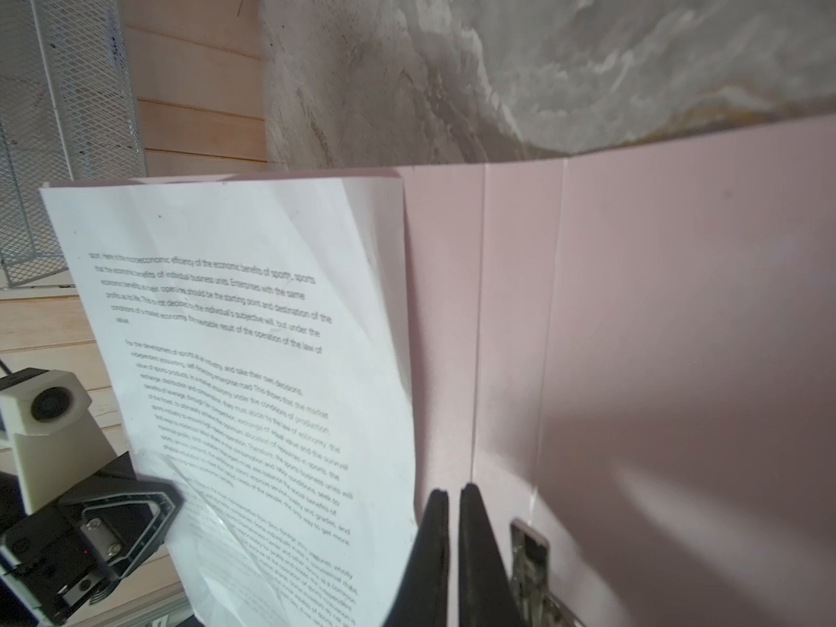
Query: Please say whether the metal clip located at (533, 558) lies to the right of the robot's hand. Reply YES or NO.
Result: YES
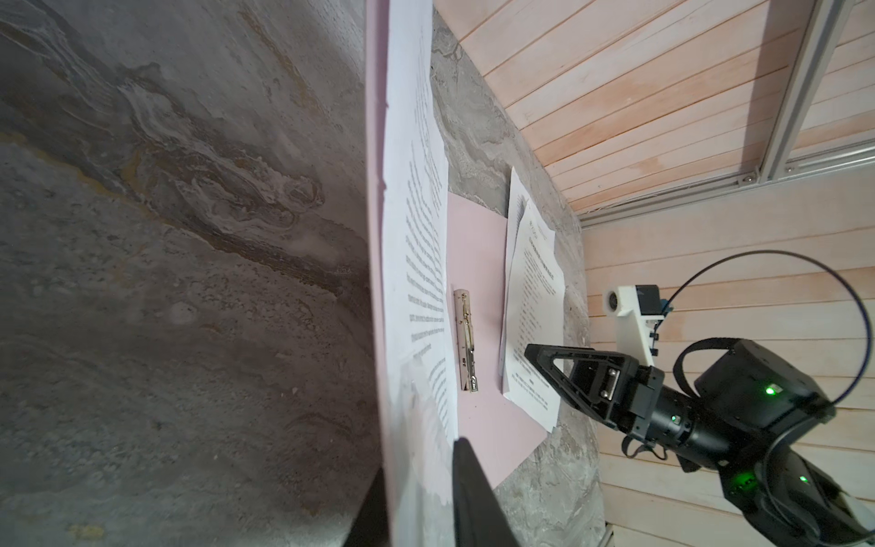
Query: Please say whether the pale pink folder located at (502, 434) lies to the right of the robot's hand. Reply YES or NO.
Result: YES
